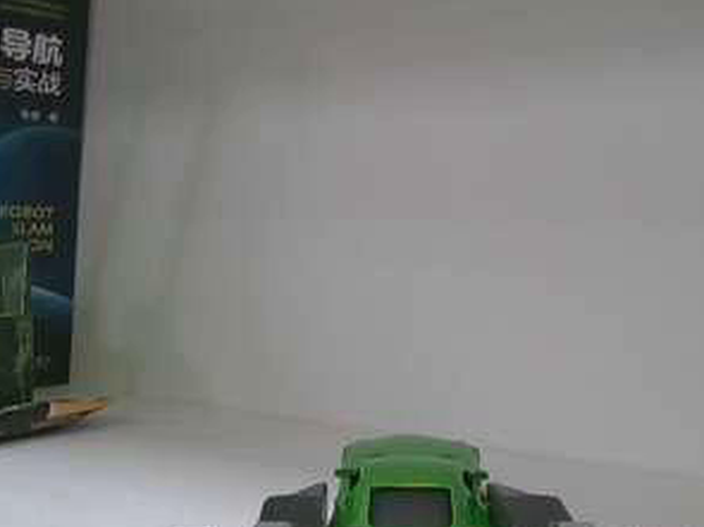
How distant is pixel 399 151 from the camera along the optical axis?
1.398 ft

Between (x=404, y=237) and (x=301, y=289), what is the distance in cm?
6.4

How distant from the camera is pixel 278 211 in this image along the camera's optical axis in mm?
468

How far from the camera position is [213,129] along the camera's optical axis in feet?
1.611

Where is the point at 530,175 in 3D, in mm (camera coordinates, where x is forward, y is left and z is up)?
(390, -75, 37)

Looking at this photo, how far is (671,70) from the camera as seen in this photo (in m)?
0.357

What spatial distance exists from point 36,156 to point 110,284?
3.26 inches

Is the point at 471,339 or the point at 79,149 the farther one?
the point at 79,149

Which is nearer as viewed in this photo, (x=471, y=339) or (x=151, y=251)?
(x=471, y=339)

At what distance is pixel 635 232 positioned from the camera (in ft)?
1.199

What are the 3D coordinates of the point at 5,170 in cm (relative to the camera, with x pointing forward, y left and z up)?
(51.7, 19.0, 5.1)

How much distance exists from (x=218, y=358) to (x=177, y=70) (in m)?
0.156

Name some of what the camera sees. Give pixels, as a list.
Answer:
- toy car (409, 511)

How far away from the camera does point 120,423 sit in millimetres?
446

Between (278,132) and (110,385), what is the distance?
0.614 feet

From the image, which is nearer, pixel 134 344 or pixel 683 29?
pixel 683 29

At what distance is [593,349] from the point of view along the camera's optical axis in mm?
376

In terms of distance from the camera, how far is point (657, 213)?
36.0 cm
